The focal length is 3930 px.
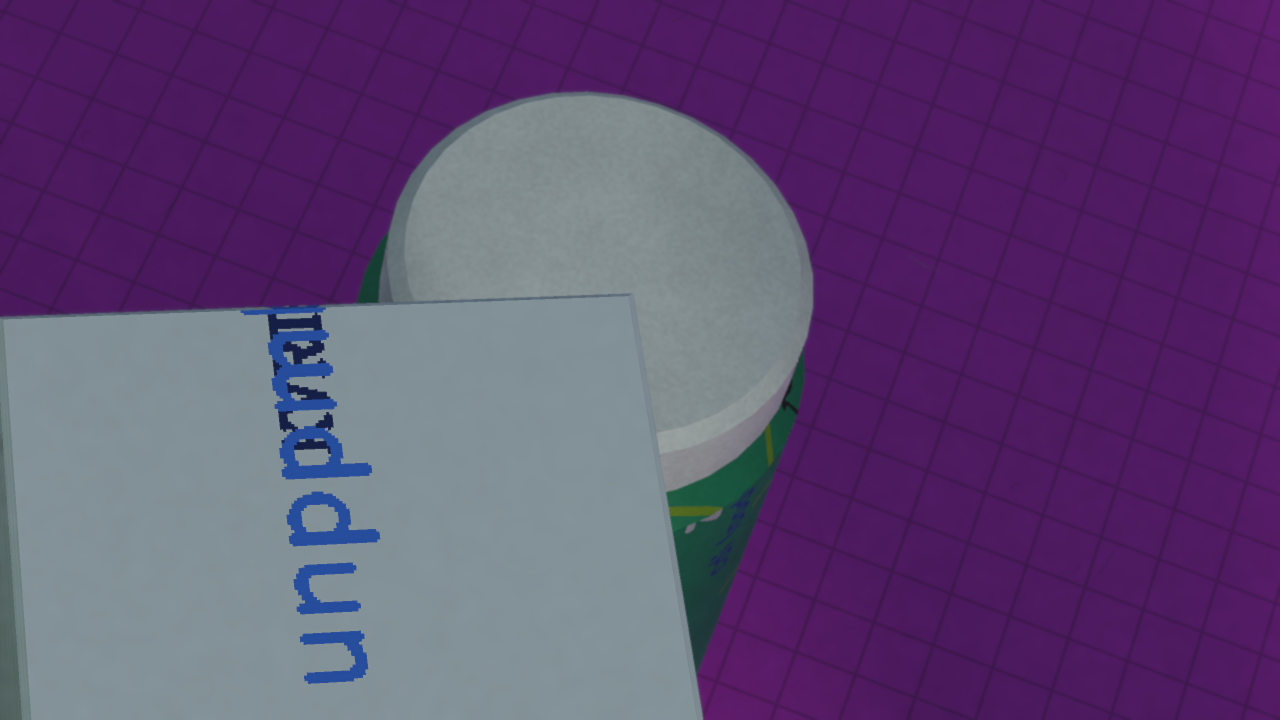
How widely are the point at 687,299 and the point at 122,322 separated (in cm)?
13.0

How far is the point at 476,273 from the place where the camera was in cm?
49.8

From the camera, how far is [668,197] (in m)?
0.51

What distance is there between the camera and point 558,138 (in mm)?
511

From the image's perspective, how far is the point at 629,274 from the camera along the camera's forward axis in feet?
1.65

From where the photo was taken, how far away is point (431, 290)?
496 mm

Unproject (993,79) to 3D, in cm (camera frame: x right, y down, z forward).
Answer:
(6.2, -4.9, 68.8)

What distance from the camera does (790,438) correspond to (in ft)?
2.11

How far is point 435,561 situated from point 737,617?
0.25 m

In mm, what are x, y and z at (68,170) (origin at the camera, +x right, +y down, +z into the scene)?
(-94, -31, 648)

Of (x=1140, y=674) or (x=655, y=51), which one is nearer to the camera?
(x=1140, y=674)

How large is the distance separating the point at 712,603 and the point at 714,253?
0.06 metres

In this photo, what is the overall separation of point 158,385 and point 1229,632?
0.30 meters

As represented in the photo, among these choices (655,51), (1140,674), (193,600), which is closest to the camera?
(193,600)

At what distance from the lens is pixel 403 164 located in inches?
25.96

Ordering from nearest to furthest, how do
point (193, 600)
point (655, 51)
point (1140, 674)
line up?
point (193, 600) → point (1140, 674) → point (655, 51)

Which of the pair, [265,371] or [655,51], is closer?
[265,371]

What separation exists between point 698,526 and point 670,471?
0.61 inches

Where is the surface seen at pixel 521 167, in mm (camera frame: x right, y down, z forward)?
(-15, -25, 508)

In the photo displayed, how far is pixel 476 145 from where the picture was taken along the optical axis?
20.02 inches

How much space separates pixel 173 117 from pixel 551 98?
0.16 metres

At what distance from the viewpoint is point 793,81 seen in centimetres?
68.1
